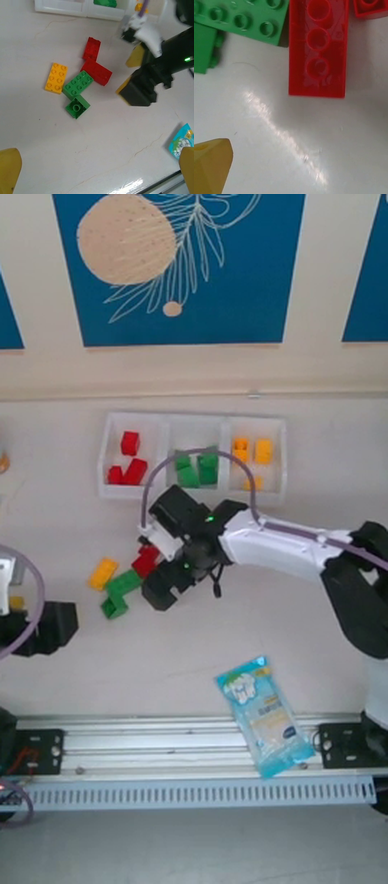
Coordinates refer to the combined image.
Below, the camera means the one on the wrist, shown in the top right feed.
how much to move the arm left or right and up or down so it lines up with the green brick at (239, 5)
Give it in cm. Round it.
5 left / 6 up
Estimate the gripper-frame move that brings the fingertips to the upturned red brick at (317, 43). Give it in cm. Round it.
0 left / 4 up / 3 forward
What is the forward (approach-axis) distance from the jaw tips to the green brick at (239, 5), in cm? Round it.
5
